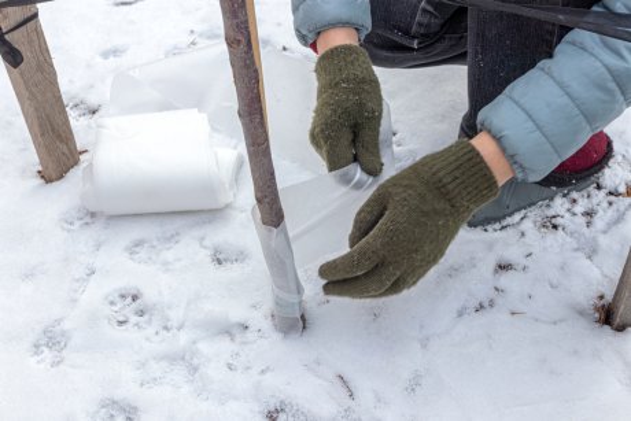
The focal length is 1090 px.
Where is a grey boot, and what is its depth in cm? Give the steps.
Location: (535, 192)
Edges: (467, 224), (611, 157)
Apparent span = sqrt((611 - 467)^2 + (224 - 157)^2) = 159 px
True span ≈ 19.9 cm
Distance = focal length * true span / apparent span = 1090 * 19.9 / 159 = 136.4 cm
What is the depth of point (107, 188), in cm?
136.4
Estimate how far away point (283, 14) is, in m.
1.754
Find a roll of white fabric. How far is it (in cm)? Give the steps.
Location: (158, 165)
Edges: (84, 170), (240, 162)
Apparent span = sqrt((240 - 84)^2 + (170 - 162)^2) = 156 px
True span ≈ 19.9 cm
Distance = focal length * true span / apparent span = 1090 * 19.9 / 156 = 139.0 cm
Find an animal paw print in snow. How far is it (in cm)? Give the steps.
Location: (128, 309)
Edges: (114, 291), (143, 328)
Apparent span = sqrt((143 - 114)^2 + (328 - 291)^2) = 47 px
True span ≈ 5.6 cm
Distance = focal length * true span / apparent span = 1090 * 5.6 / 47 = 129.9 cm
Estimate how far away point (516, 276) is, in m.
1.311
